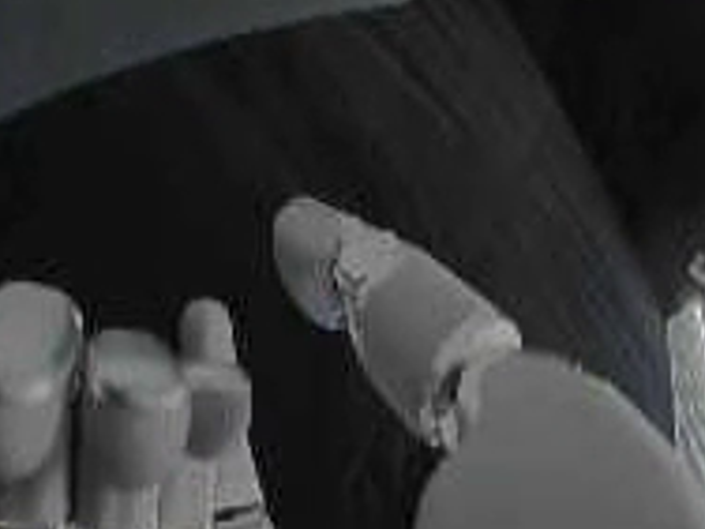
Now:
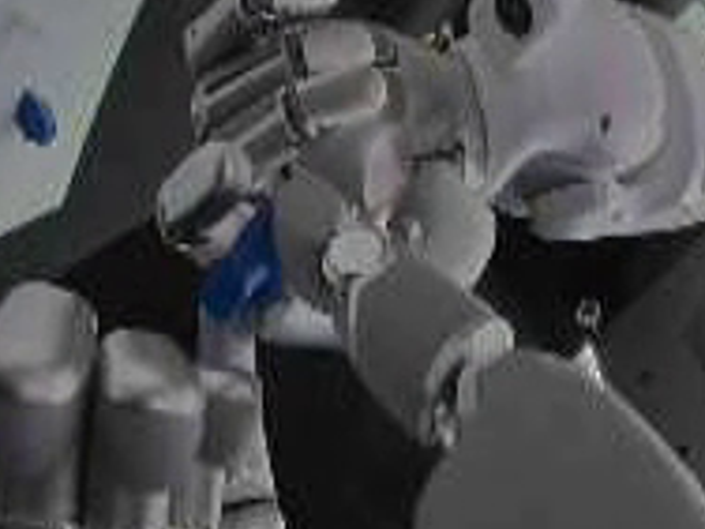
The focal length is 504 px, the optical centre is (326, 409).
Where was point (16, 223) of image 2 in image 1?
out of view
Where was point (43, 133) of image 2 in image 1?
out of view
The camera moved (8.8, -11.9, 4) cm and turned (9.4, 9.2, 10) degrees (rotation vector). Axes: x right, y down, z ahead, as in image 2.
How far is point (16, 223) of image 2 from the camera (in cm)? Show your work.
Same point in image 1: out of view, so can't triangulate
Estimated depth ~ 31.2 cm
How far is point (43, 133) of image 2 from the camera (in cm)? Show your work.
Same point in image 1: out of view, so can't triangulate
Estimated depth ~ 23.9 cm
